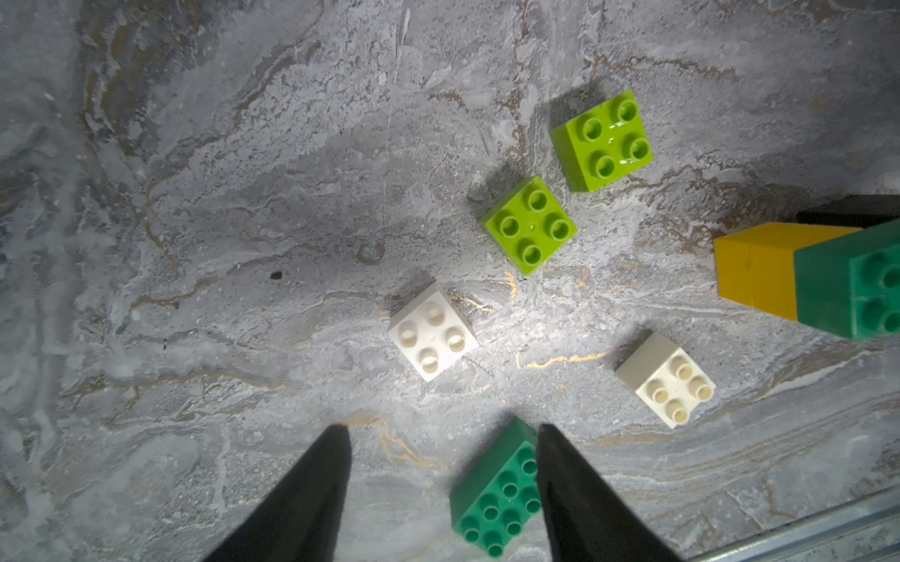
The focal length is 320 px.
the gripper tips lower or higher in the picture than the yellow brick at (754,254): lower
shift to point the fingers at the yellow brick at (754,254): 0.145m to the right and 0.027m up
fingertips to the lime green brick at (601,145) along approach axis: 0.085m
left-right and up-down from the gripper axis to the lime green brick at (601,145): 0.069m to the right and 0.071m up
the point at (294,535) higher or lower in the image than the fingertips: lower
